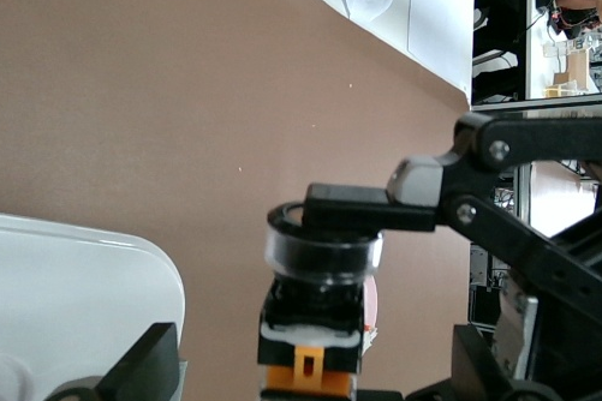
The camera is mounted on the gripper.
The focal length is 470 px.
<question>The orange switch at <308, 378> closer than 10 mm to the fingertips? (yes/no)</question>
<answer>no</answer>
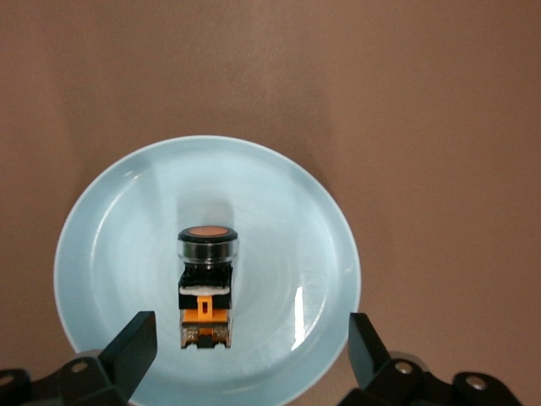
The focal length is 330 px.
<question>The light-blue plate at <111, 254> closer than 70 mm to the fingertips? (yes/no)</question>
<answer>no</answer>
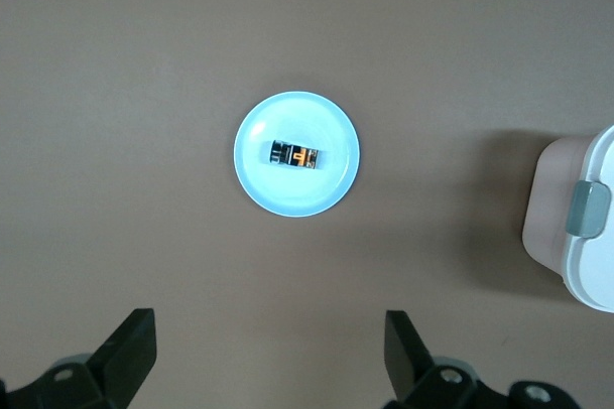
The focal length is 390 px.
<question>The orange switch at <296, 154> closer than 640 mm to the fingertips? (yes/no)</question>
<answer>yes</answer>
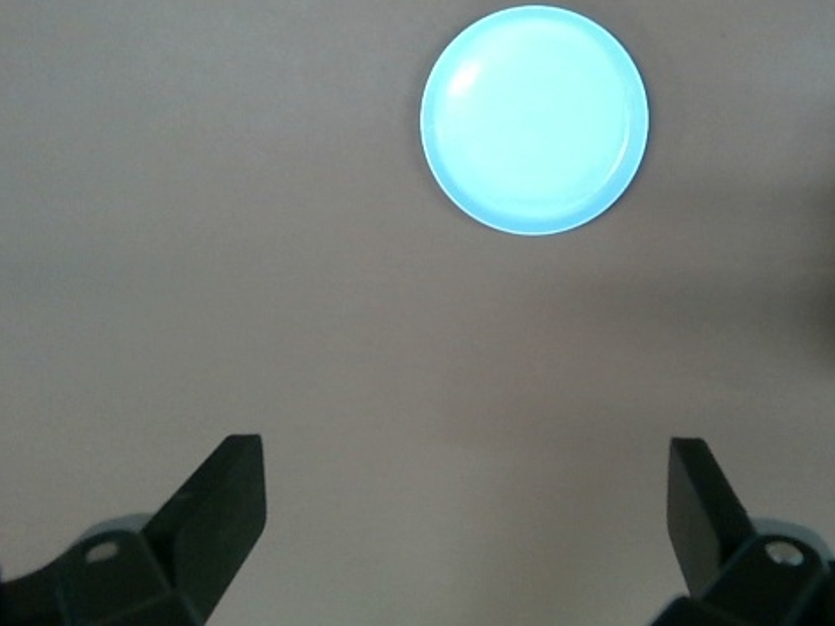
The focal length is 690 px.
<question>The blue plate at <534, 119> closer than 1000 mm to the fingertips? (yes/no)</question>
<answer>yes</answer>
